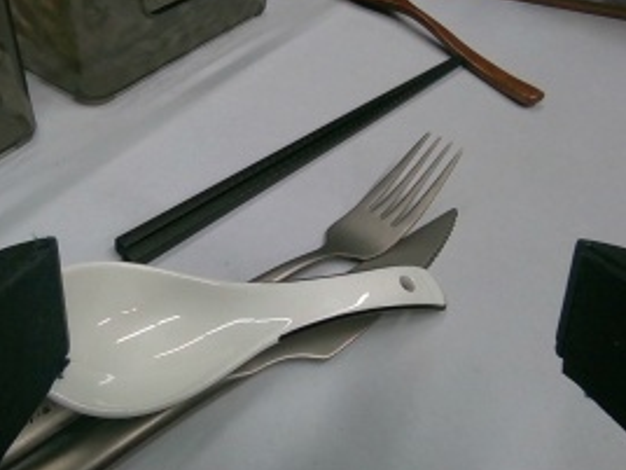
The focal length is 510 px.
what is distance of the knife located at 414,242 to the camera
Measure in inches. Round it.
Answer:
8 in.
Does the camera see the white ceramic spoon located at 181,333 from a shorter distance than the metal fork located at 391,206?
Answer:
Yes.
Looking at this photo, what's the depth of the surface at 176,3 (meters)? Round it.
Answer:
0.24 m.
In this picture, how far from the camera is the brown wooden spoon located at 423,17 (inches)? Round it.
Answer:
13 in.
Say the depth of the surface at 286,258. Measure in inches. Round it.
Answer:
7 in.
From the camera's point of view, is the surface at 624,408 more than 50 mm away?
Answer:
Yes.
